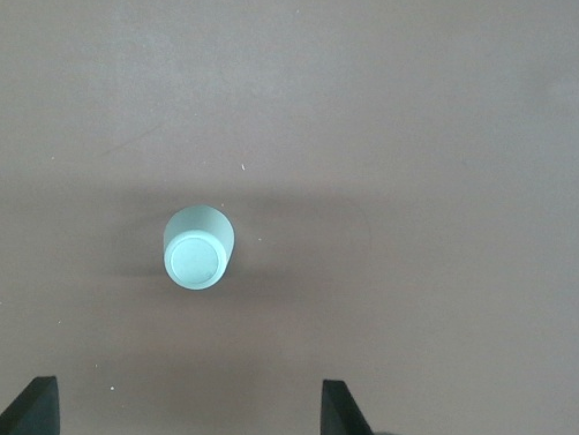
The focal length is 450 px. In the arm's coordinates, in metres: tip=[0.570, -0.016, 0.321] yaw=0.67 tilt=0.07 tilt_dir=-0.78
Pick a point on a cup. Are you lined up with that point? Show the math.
Cup: pixel (196, 248)
Spot straight below the gripper: (206, 245)
Error right in the picture ≈ -0.010 m
Error up in the picture ≈ -0.004 m
Picture right, in the arm's axes = (cos(yaw), sin(yaw)) = (cos(0.67), sin(0.67)) = (0.784, 0.621)
Picture up, in the arm's axes = (-sin(yaw), cos(yaw)) = (-0.621, 0.784)
Move = error right × picture right + error up × picture up = -0.010 × (0.784, 0.621) + (-0.004) × (-0.621, 0.784) = (-0.005, -0.009) m
Goal = tip + move = (0.570, -0.016) + (-0.005, -0.009) = (0.565, -0.025) m
Length of the move = √((-0.005)² + (-0.009)²) = 0.010 m
Lined up (within 0.02 m)? 0.010 < 0.02, so yes
